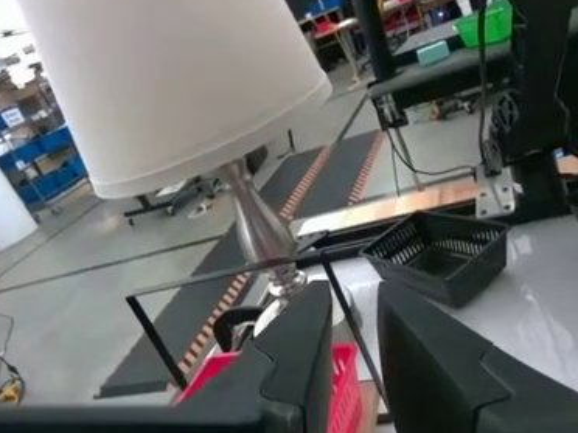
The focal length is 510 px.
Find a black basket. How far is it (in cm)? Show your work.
Position in the image: (440, 253)
Endpoints: (366, 246), (503, 269)
Apparent span = √((503 - 366)² + (269 - 246)²) = 139 px
True span ≈ 16.9 cm
Depth = focal length · true span / apparent span = 510 · 16.9 / 139 = 62.0 cm
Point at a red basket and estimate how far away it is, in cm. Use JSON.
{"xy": [347, 405], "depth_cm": 37.6}
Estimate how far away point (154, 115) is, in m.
0.39
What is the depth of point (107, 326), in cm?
288.8
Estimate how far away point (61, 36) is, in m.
0.37
